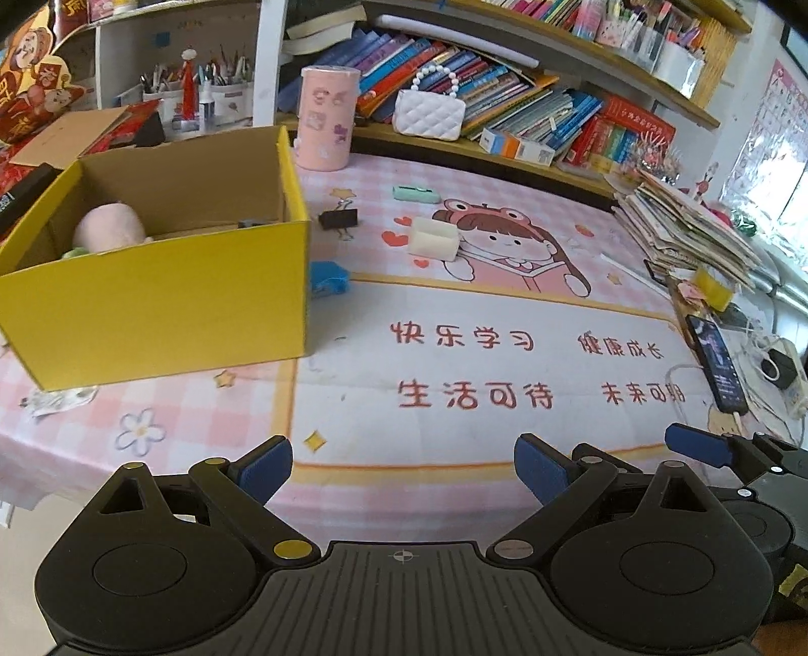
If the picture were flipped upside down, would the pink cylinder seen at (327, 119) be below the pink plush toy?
yes

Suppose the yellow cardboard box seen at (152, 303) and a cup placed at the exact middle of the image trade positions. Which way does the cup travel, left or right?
left

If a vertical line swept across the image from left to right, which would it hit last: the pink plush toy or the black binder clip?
the black binder clip

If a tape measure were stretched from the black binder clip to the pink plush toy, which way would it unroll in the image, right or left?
left

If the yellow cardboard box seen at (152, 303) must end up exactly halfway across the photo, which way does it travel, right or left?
right

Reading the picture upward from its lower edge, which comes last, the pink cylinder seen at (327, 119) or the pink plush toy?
the pink cylinder

